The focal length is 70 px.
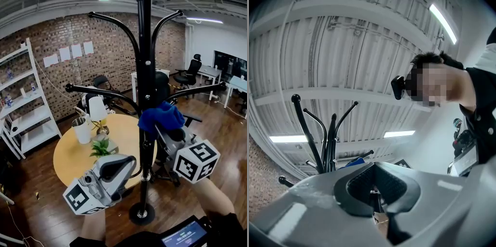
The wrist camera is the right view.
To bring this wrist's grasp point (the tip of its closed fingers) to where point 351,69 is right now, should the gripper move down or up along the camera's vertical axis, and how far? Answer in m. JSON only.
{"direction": "up", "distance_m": 1.118}

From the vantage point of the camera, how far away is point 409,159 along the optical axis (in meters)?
3.29

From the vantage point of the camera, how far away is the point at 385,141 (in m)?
2.91

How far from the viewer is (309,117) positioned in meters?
1.47

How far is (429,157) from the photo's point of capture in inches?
92.31

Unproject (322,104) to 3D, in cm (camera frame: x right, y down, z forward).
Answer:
(-113.1, -42.6, 143.0)

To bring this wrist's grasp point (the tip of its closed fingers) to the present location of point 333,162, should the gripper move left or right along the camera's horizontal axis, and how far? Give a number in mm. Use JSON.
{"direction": "left", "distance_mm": 132}

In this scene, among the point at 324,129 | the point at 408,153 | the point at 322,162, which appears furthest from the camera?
the point at 408,153

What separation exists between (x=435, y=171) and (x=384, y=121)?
9.502 feet

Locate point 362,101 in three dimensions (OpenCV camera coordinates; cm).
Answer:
(-23.9, -53.4, 172.0)

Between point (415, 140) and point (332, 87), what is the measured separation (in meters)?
3.67

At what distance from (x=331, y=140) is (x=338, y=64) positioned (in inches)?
59.31

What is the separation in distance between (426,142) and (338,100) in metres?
3.40

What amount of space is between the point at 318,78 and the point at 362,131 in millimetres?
1840

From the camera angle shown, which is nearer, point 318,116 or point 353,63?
point 353,63

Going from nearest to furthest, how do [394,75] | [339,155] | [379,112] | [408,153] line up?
1. [394,75]
2. [379,112]
3. [339,155]
4. [408,153]

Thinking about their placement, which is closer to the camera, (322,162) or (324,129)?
(322,162)

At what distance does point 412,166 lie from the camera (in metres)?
3.06

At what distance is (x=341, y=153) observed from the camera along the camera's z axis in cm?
268.9

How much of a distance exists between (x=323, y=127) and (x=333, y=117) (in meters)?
0.12

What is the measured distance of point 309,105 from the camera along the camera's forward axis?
132.3 centimetres

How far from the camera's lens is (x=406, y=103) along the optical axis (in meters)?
1.82

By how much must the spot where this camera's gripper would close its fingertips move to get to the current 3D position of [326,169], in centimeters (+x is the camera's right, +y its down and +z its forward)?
(-14.2, 7.4, 5.9)

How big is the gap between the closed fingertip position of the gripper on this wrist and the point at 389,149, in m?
4.14

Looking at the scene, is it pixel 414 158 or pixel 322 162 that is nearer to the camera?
pixel 322 162

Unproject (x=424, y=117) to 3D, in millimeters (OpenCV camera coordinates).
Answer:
(2142, -246, 2641)

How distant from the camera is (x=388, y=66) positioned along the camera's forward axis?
4.474 ft
